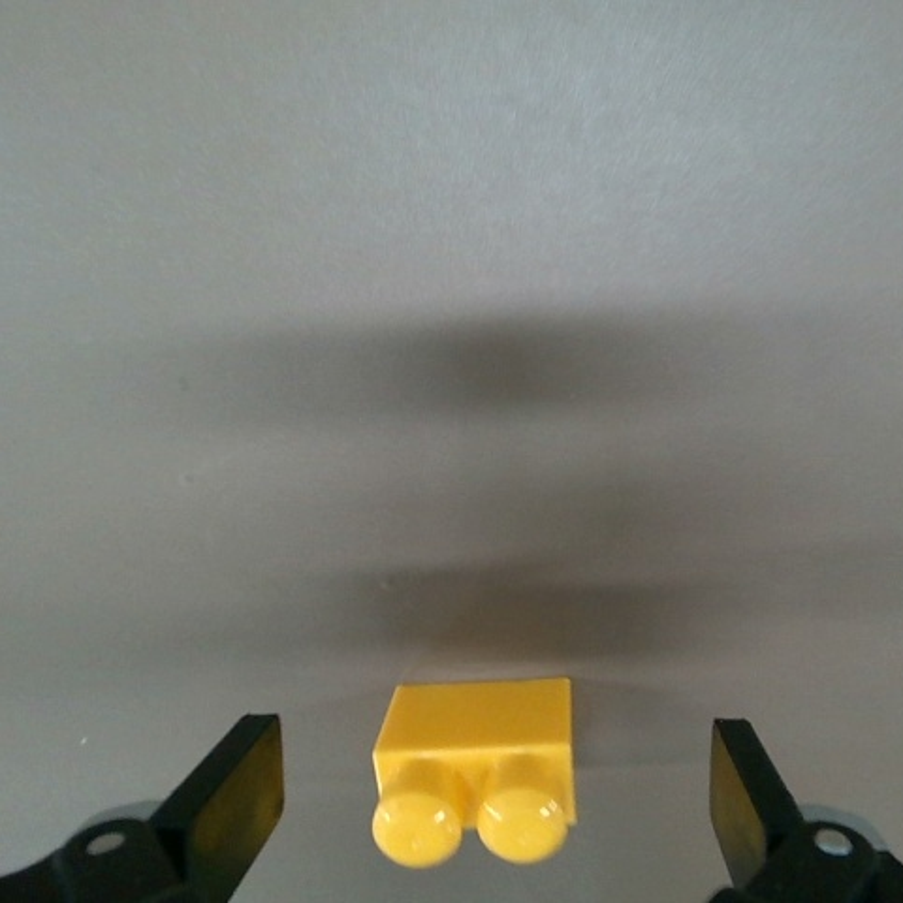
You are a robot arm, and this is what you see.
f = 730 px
Camera frame vertical offset sign from the gripper axis for the small orange-yellow plastic block seen at column 467, row 753: down
approach-axis distance from the fingertips to the small orange-yellow plastic block seen at column 467, row 753: 60 mm
the small orange-yellow plastic block seen at column 467, row 753 lateral offset from jaws: left 14 mm
